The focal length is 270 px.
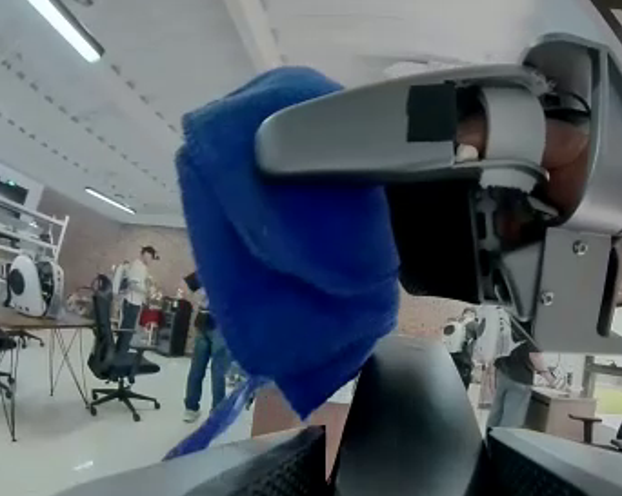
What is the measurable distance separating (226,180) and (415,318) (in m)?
4.266

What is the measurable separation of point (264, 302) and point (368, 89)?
0.310ft

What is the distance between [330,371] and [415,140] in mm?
100

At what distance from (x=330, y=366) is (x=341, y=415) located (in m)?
0.886

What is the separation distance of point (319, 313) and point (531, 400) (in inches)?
99.59

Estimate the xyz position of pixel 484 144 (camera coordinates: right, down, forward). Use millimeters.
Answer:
(63, -43, 90)

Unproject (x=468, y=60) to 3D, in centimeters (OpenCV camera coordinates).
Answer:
(92.0, -130.3, 149.5)

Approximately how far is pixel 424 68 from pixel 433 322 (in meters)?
3.480

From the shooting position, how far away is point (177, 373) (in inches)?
139.30

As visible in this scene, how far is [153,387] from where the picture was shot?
9.199ft

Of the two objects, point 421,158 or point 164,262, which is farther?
point 164,262

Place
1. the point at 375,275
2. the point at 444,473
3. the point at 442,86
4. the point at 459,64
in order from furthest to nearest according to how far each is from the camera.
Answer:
the point at 459,64
the point at 375,275
the point at 442,86
the point at 444,473

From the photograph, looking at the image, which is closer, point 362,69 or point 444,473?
point 444,473

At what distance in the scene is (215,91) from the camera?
8.203ft

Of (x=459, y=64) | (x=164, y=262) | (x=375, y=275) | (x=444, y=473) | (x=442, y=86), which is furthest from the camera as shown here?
(x=164, y=262)

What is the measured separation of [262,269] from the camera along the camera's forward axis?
0.397 ft

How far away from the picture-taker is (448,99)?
0.088 metres

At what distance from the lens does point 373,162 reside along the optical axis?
0.103m

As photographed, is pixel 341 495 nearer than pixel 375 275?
Yes

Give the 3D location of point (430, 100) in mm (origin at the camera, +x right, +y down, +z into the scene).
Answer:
(39, -56, 91)

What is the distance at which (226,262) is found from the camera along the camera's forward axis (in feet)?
0.408

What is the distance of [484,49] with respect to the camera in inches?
53.78

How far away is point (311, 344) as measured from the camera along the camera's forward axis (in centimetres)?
11.4
